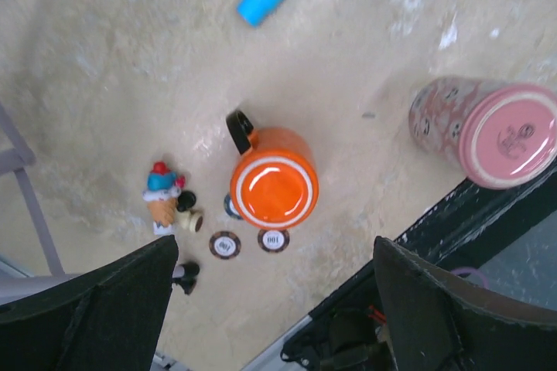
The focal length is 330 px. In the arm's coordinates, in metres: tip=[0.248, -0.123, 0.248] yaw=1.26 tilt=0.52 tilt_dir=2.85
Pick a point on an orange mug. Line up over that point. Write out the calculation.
Orange mug: pixel (275, 188)
Where the gripper would land: (283, 160)
Error right in the image ≈ -0.008 m
Error up in the image ≈ -0.027 m
Image right, in the arm's axes = (cos(yaw), sin(yaw)) = (cos(1.26), sin(1.26)) = (0.306, 0.952)
Image up, in the arm's axes = (-sin(yaw), cos(yaw)) = (-0.952, 0.306)
Move = error right × image right + error up × image up = -0.008 × (0.306, 0.952) + (-0.027) × (-0.952, 0.306) = (0.023, -0.016) m
Goal = tip + move = (0.248, -0.123) + (0.023, -0.016) = (0.271, -0.139) m
Length of the move = √(0.023² + (-0.016)²) = 0.028 m
Lined up before the move (within 0.02 m)? 0.028 ≥ 0.02, so no
